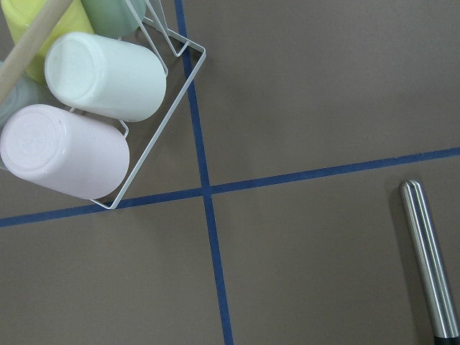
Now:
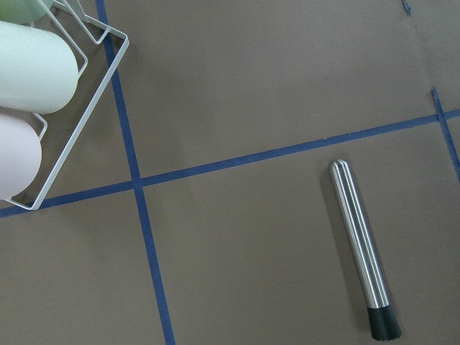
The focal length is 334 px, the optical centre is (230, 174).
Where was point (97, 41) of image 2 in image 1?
[177, 53]
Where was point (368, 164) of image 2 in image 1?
[441, 186]
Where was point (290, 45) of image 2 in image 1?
[364, 61]
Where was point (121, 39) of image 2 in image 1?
[199, 52]
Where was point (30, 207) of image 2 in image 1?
[109, 206]
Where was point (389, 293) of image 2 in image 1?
[459, 324]
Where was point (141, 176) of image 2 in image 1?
[211, 184]
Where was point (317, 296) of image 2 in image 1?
[380, 318]
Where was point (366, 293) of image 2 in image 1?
[434, 321]
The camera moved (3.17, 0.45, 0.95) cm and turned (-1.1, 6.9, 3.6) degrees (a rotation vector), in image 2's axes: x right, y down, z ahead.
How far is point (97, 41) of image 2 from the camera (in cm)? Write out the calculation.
Match in image 1: (177, 53)
Lens distortion: small
Without the rotation = (177, 53) rotated by (1.1, -6.9, -3.6) degrees = (126, 47)
Disparity in x = 126 - 97 = 29 px
Pixels from centre = 126 - 230 = -104 px
Depth = (focal length · move right - pixels from centre · move ahead) / disparity = (334 · 3.17 - (-104) · 0.95) / 29 = (1058.78 - (-98.8)) / 29 = 1157.58 / 29 = 39.9 cm
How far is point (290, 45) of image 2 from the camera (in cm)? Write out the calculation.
Match in image 1: (364, 61)
Lens distortion: small
Without the rotation = (364, 61) rotated by (1.1, -6.9, -3.6) degrees = (313, 52)
Disparity in x = 313 - 290 = 23 px
Pixels from centre = 313 - 230 = 83 px
Depth = (focal length · move right - pixels from centre · move ahead) / disparity = (334 · 3.17 - 83 · 0.95) / 23 = (1058.78 - 78.85) / 23 = 979.93 / 23 = 42.6 cm
